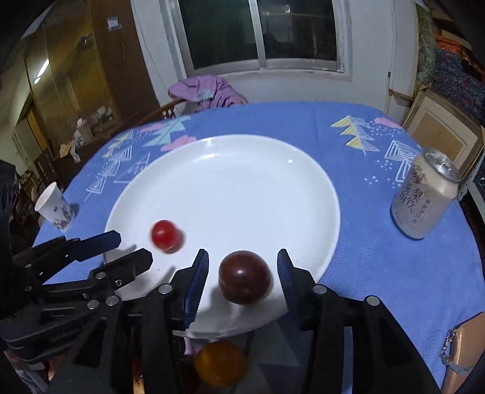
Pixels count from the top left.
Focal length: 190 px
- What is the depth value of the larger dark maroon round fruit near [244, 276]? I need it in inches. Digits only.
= 4.6
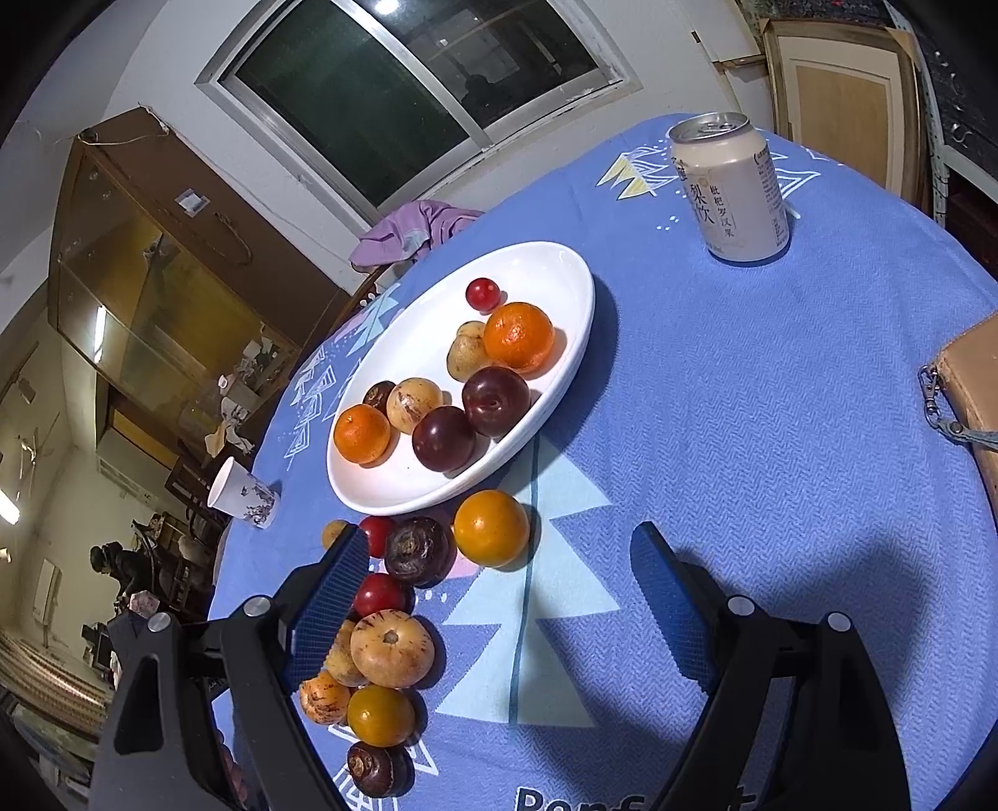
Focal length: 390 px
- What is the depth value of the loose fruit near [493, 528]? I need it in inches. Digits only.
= 6.8
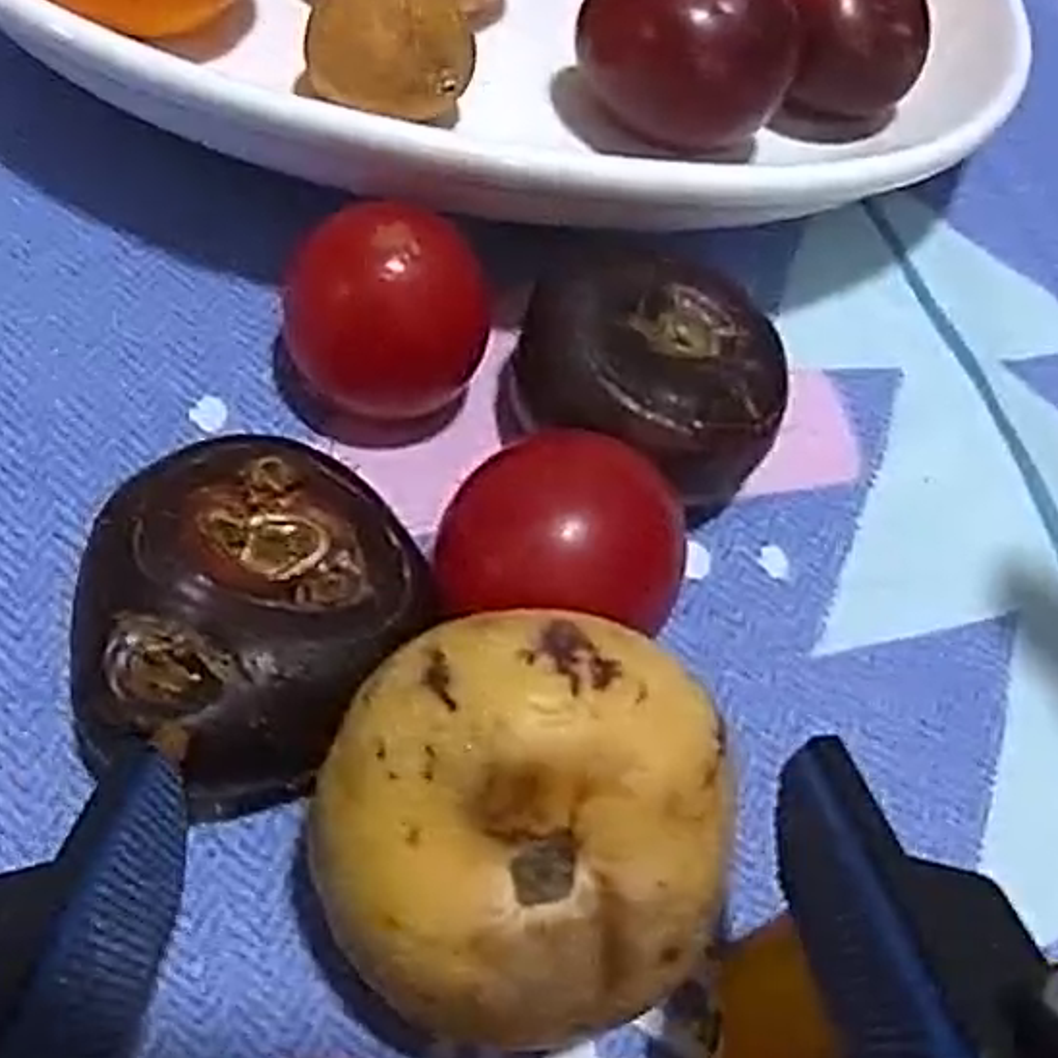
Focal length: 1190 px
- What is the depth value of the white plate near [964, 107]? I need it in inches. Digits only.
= 8.4
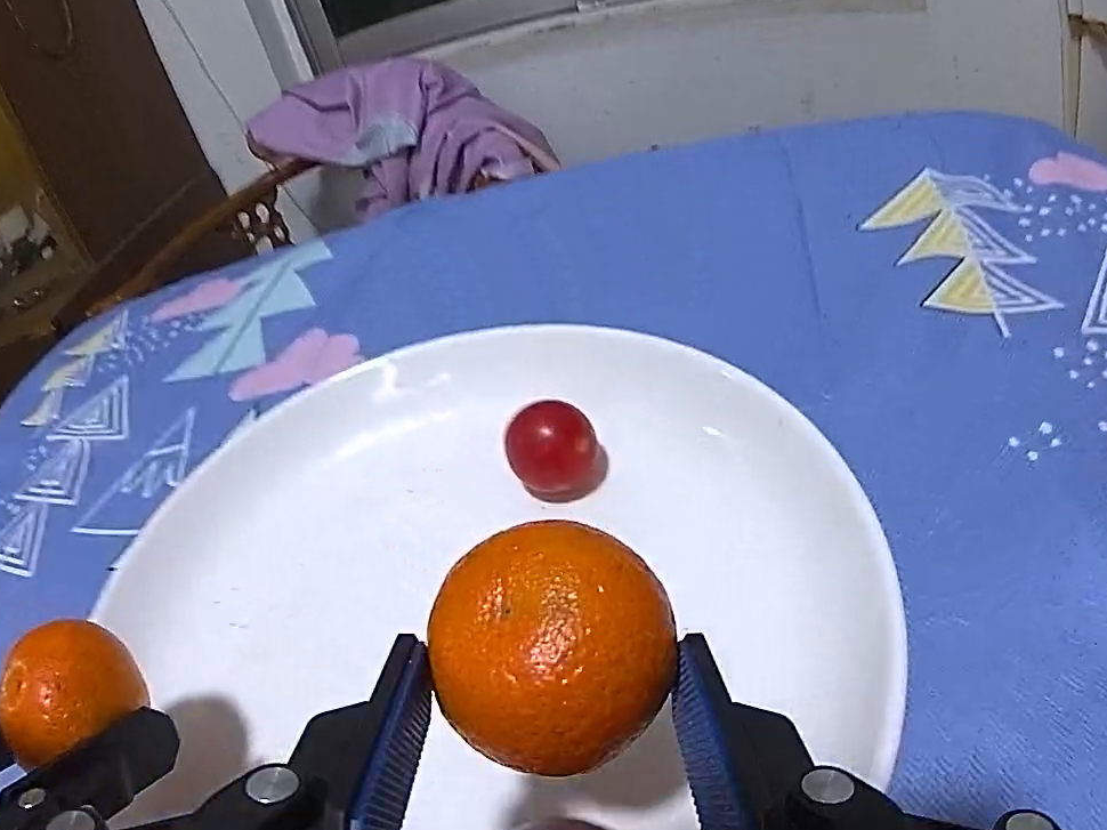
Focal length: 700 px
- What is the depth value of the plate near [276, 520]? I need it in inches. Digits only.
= 10.2
